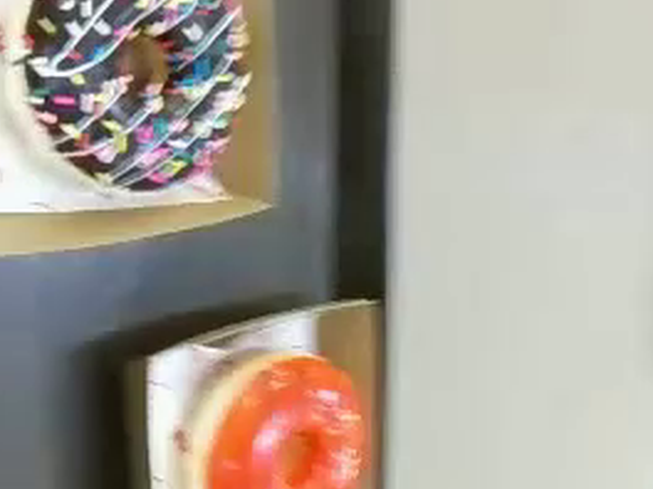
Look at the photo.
Question: Please give distance of the spot at pixel (560, 171) from the red donut at pixel (278, 450).
Answer: approx. 32.6 centimeters

Question: Along the viewing direction, how far away is the red donut at pixel (278, 450)?
Answer: approx. 37.4 centimeters

Question: Is the camera closer to the sprinkled donut at pixel (134, 60) than to the spot at pixel (320, 354)? (yes/no)
Answer: yes

Question: So how far is the sprinkled donut at pixel (134, 60) from the spot at pixel (236, 225)?
Answer: approx. 11.3 centimeters

Question: Need the farther of the spot at pixel (352, 418) and the spot at pixel (629, 346) from the camera.
Answer: the spot at pixel (629, 346)

Question: which is deeper the spot at pixel (236, 225) or the spot at pixel (537, 107)
Answer: the spot at pixel (537, 107)

